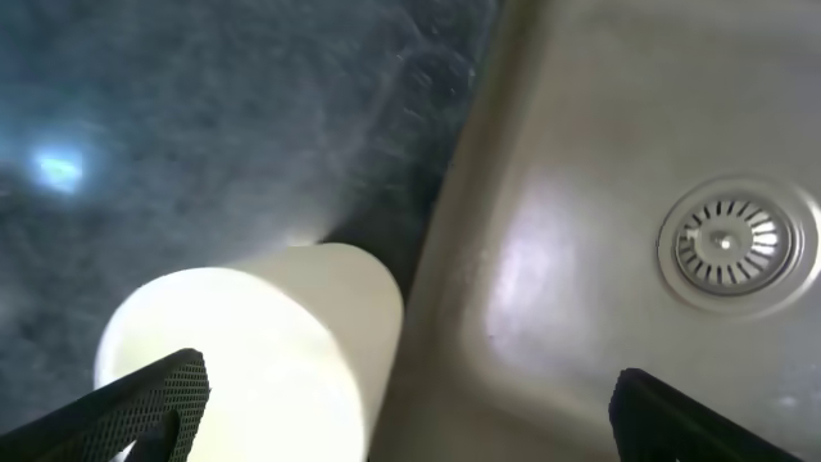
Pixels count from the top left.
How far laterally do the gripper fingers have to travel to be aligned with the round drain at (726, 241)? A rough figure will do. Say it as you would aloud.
right five inches
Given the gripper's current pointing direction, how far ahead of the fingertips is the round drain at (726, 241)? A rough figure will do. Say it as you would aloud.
three inches
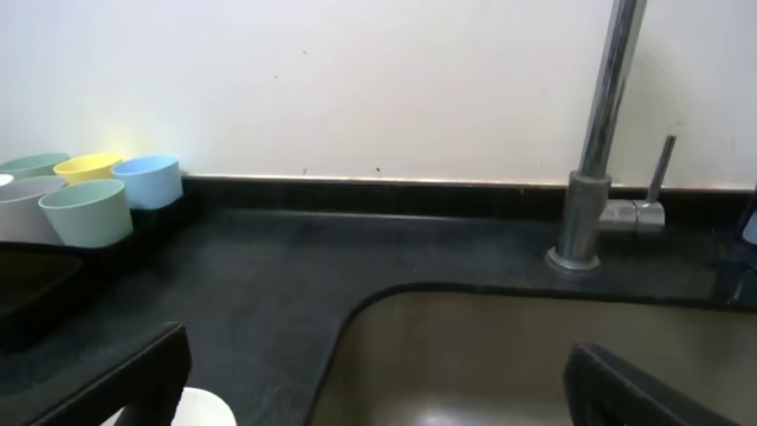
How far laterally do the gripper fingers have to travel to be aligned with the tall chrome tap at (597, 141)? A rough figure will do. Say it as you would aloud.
right eight inches
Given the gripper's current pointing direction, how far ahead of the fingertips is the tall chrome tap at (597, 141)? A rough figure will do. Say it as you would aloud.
eleven inches
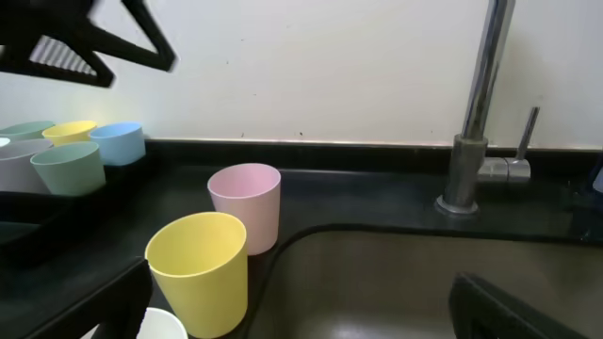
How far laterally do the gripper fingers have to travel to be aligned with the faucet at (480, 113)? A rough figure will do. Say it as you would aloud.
right eight inches
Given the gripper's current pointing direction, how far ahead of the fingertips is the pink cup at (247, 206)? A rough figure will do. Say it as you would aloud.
seven inches
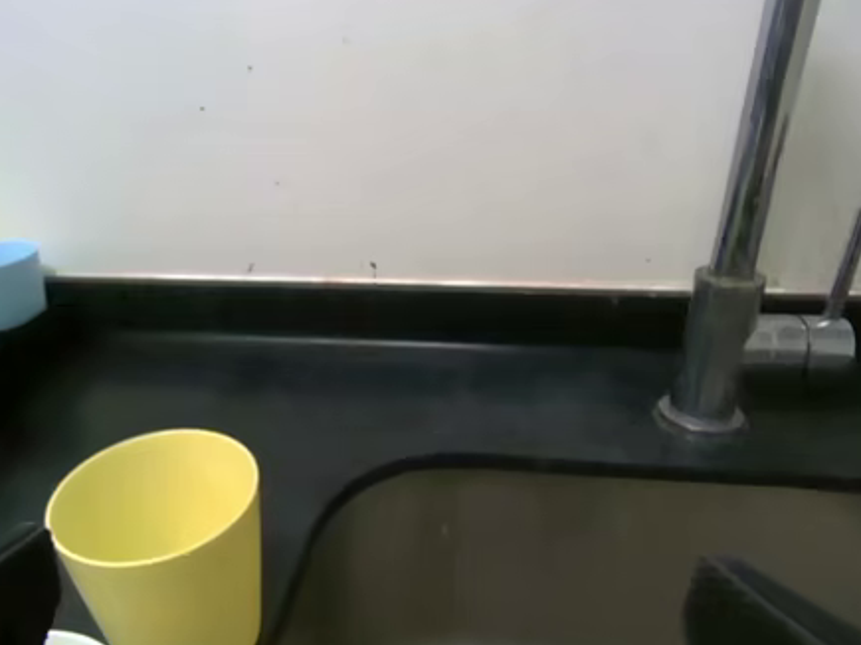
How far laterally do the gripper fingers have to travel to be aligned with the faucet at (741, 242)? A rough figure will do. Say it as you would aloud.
right eight inches
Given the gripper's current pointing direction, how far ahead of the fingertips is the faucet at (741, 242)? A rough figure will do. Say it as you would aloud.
eleven inches
